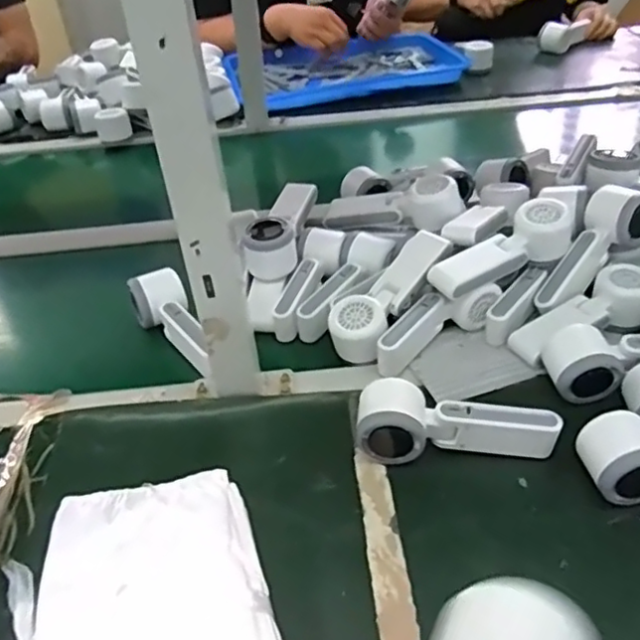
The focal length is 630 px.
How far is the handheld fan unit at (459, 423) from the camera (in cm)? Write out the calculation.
Endpoints: (357, 406), (554, 449)
Actual size ≈ 17.5 cm
Size in pixels = √((554 - 357)² + (449 - 406)²) = 202 px
Depth = focal length · actual size / size in pixels = 630 · 17.5 / 202 = 54.6 cm
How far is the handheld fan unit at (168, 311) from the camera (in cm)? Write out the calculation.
Endpoints: (155, 270), (204, 377)
Actual size ≈ 12.7 cm
Size in pixels = √((204 - 155)² + (377 - 270)²) = 118 px
Depth = focal length · actual size / size in pixels = 630 · 12.7 / 118 = 67.8 cm
